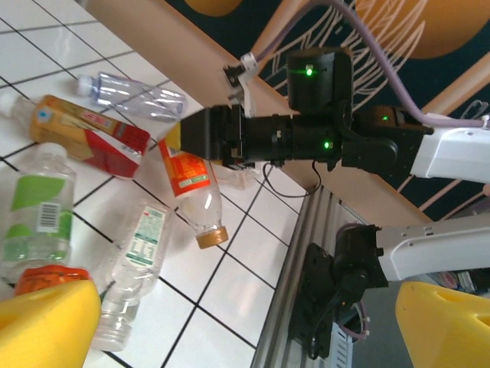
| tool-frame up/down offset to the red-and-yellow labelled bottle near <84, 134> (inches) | 1.6 down |
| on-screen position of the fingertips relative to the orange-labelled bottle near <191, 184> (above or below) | below |
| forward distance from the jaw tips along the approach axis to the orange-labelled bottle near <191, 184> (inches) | 10.0 |
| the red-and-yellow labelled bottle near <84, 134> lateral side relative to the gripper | left |
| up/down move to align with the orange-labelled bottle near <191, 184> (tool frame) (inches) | 3.4 down |
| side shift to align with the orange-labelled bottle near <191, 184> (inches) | 2.5 left |
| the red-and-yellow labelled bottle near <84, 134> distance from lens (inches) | 15.1 |
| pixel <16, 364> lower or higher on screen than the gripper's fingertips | lower |
